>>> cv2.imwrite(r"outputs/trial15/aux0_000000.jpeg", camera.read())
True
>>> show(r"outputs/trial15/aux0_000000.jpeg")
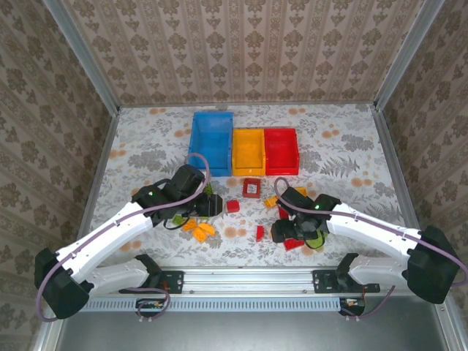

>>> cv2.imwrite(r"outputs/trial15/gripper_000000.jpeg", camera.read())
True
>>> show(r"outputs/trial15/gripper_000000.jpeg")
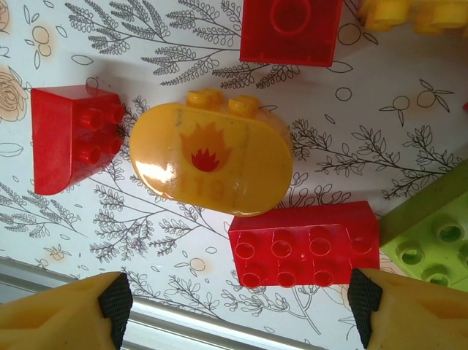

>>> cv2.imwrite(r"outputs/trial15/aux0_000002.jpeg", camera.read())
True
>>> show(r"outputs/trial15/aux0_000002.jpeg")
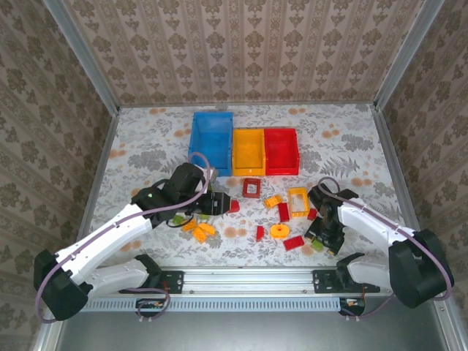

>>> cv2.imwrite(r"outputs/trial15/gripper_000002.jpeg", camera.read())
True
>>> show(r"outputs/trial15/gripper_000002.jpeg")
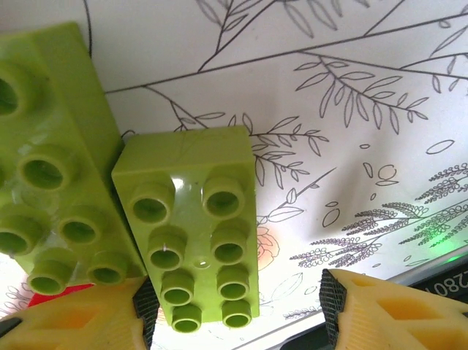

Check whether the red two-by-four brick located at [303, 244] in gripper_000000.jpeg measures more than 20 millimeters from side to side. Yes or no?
Yes.
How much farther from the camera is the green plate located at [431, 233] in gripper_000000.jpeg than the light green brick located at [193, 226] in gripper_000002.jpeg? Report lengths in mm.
41 millimeters.
